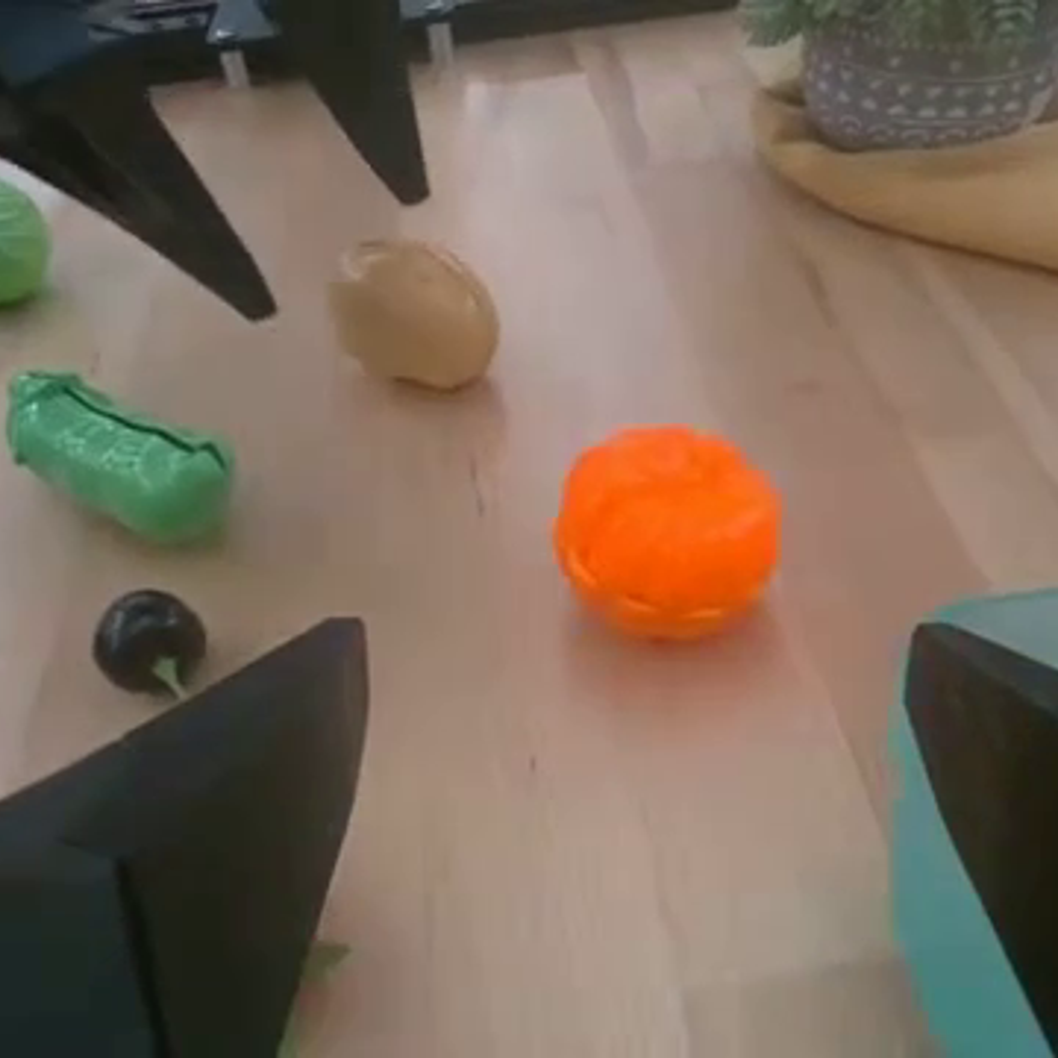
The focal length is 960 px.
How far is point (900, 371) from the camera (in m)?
0.293
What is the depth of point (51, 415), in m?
0.269
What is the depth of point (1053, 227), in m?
0.316
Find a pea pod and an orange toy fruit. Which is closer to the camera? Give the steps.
Pea pod: pixel (142, 471), depth ~ 24.8 cm
Orange toy fruit: pixel (665, 533), depth ~ 21.0 cm
Comparison: 21.0 < 24.8
Closer: orange toy fruit
